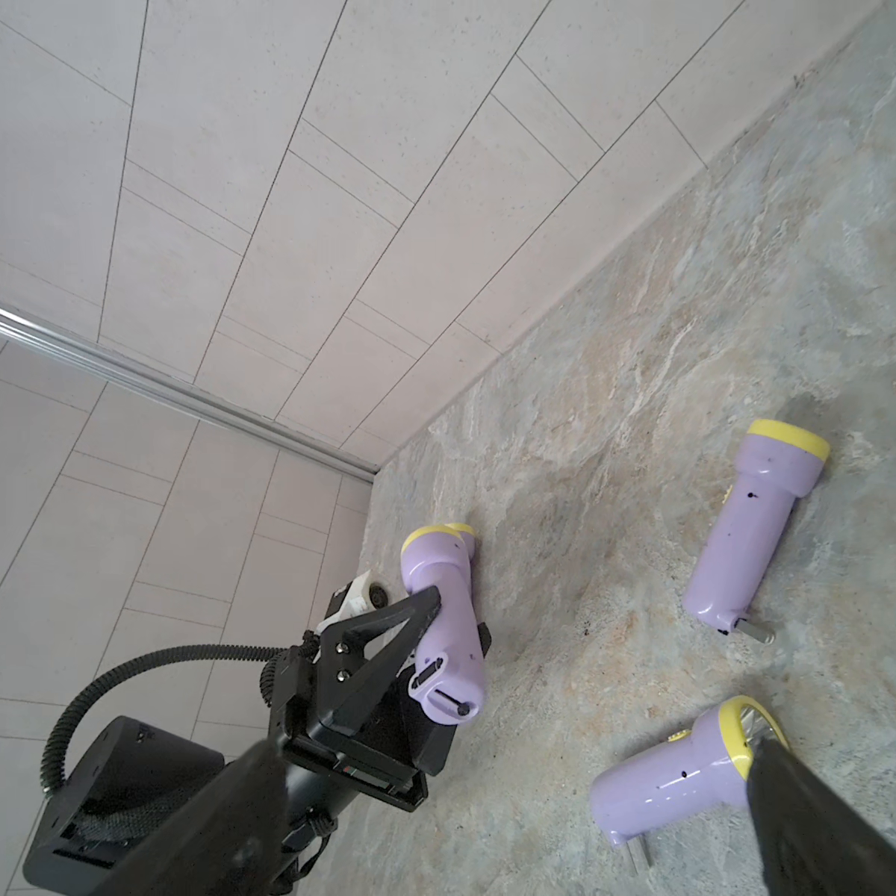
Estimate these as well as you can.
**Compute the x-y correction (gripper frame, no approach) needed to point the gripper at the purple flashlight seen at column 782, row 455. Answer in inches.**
right 6.2; down 1.3

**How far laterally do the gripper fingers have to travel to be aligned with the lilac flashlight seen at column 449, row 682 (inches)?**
left 1.3

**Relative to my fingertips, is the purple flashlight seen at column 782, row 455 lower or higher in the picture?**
higher

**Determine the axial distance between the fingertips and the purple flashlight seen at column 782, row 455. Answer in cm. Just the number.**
20.4

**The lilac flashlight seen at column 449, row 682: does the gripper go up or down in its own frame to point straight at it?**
down

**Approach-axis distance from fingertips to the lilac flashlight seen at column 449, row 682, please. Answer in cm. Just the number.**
12.7

